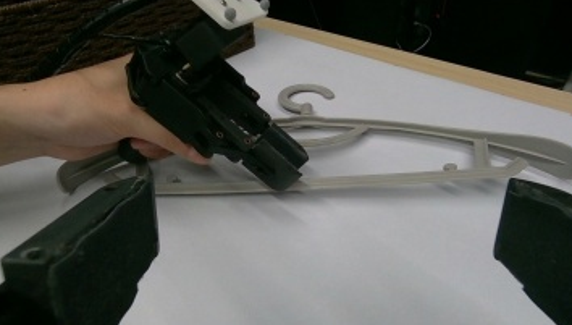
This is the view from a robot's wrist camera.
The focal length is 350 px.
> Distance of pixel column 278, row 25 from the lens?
663 millimeters, roughly.
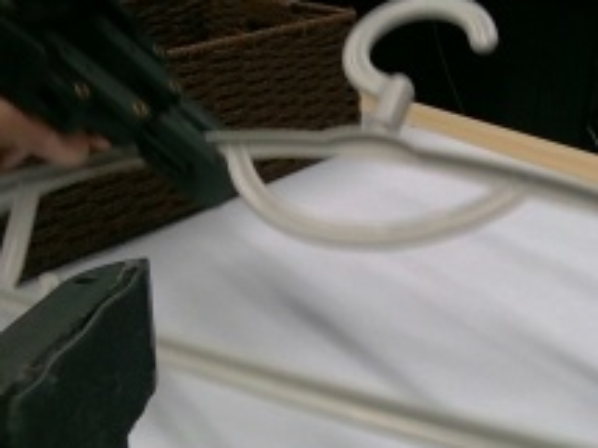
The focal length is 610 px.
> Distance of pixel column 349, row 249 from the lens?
413 millimeters, roughly.
